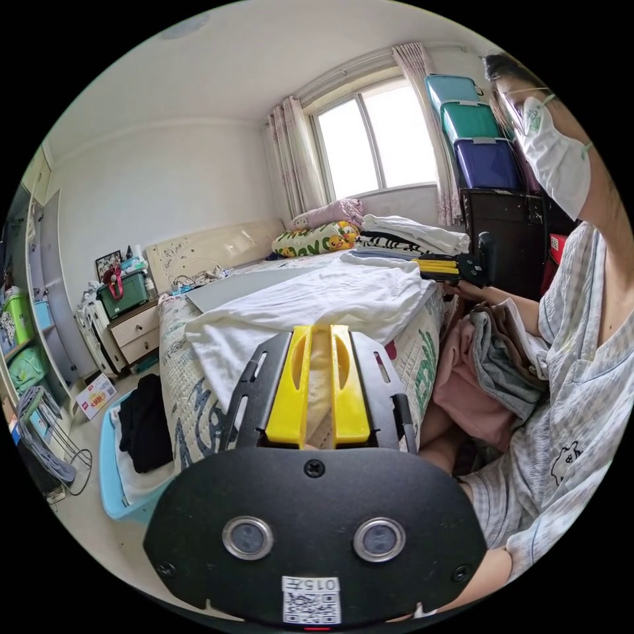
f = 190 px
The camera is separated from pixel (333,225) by 226 centimeters.
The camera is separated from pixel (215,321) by 46 centimeters.
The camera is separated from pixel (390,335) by 30 centimeters.
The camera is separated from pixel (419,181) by 203 centimeters.
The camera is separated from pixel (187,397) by 24 centimeters.
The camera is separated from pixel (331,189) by 306 centimeters.
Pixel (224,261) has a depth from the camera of 309 centimeters.
